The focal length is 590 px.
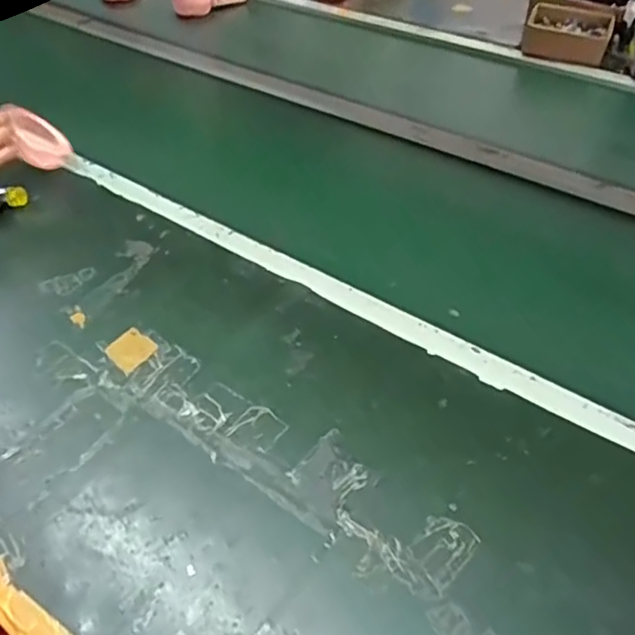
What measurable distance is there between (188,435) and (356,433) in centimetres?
15.3

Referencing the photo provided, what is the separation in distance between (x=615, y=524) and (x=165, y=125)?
0.891 meters

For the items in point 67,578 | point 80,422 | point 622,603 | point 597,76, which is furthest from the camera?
point 597,76

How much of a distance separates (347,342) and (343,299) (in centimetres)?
6.5

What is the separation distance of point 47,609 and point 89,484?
0.098m

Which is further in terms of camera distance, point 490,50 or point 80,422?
point 490,50

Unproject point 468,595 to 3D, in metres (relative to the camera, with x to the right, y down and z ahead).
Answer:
(0.113, 0.208, 0.443)

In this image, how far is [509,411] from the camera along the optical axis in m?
0.543

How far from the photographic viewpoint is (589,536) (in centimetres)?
46.1

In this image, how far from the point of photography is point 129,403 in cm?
56.5

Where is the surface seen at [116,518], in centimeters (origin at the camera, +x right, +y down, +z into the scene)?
(-16.7, 16.8, 49.8)

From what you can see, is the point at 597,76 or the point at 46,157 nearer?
the point at 46,157

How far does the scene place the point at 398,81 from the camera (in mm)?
1184

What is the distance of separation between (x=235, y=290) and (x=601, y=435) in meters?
0.394

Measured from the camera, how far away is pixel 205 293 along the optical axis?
0.658m

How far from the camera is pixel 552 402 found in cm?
55.4

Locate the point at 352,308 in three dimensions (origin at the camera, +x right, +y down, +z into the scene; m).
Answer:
(0.038, -0.009, 0.638)

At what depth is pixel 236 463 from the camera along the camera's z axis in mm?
523

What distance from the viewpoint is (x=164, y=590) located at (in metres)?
0.462

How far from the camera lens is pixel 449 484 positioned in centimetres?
50.0

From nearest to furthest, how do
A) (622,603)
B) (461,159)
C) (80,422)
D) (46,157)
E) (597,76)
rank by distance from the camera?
1. (622,603)
2. (80,422)
3. (46,157)
4. (461,159)
5. (597,76)

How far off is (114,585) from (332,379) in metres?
0.255

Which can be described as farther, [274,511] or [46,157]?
[46,157]
